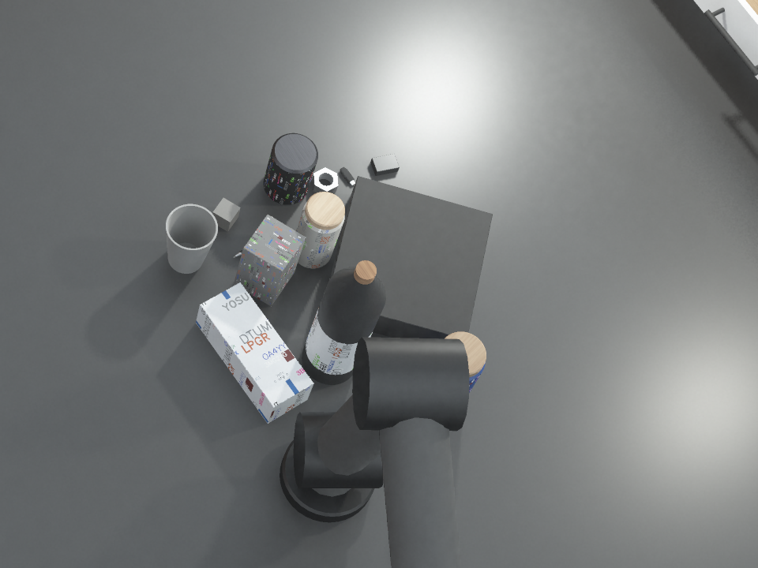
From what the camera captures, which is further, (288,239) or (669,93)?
(669,93)

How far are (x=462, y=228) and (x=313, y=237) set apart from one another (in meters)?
0.259

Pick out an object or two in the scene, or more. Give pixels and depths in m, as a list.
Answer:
- jar [320,228]: 2.655 m
- nut [326,176]: 2.844 m

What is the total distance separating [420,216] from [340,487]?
499 millimetres

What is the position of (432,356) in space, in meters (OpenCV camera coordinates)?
(0.062, 0.085, 2.036)

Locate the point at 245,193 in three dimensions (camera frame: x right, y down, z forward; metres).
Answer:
(-0.215, -0.146, 2.812)

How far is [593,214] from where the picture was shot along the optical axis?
292.2 cm

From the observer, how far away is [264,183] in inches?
110.74

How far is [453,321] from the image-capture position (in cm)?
271.0

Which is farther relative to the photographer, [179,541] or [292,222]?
[292,222]

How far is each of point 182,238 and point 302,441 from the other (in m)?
0.436

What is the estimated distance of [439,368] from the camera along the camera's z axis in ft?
6.665

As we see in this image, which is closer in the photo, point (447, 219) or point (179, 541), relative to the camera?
point (179, 541)

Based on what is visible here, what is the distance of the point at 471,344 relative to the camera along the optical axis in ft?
8.530

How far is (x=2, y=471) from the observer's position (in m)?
2.531

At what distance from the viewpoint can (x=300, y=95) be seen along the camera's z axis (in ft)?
9.562

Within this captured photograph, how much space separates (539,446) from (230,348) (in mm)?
509

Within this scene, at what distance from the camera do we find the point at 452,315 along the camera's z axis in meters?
2.714
